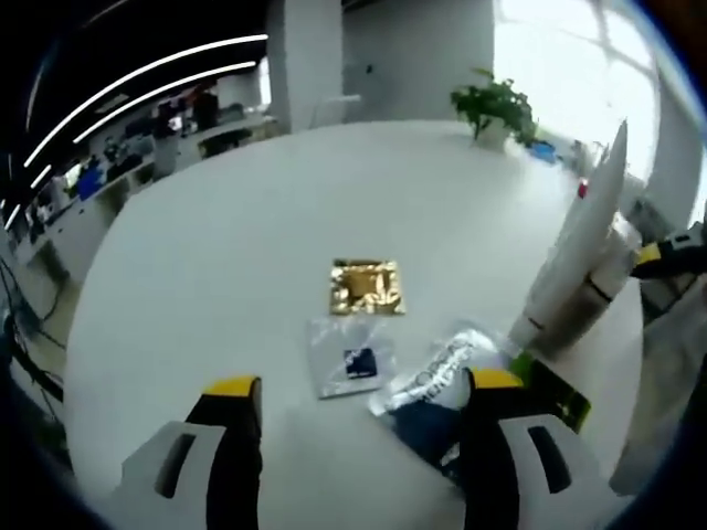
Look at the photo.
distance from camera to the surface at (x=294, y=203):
34.3 cm
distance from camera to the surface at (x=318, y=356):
16.1 cm
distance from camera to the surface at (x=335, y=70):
211.3 cm
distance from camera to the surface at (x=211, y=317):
18.3 cm
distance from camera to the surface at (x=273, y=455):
10.2 cm
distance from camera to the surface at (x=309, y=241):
26.8 cm
